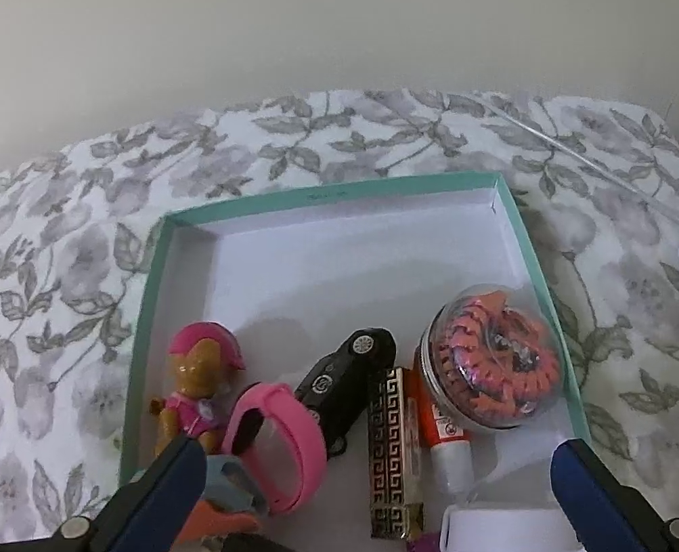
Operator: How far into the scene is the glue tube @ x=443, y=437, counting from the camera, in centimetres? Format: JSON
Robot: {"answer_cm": 17.6}
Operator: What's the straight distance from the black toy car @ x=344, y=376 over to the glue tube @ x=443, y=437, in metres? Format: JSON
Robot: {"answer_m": 0.054}
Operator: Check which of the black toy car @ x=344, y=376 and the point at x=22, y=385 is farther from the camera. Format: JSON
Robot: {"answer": "point at x=22, y=385"}
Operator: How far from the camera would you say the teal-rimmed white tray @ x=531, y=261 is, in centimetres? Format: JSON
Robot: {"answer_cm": 22.2}
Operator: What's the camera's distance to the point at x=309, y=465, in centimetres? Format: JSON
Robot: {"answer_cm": 15.6}
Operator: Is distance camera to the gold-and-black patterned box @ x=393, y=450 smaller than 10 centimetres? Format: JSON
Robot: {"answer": false}
